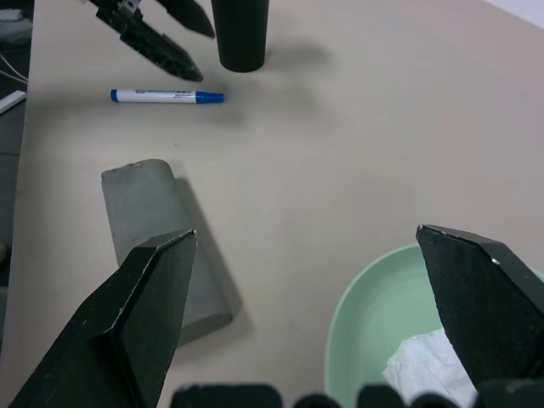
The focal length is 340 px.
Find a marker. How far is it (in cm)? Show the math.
Location: (120, 95)
Opposite edges: (110, 95), (223, 97)
Apparent size = sqrt((223 - 110)**2 + (97 - 95)**2) = 113 px
Real size ~ 12.1 cm
Depth = focal length * real size / apparent size = 340 * 12.1 / 113 = 36.4 cm
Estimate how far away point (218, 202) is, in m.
0.29
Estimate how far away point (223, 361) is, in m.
0.20
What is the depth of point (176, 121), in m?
0.34
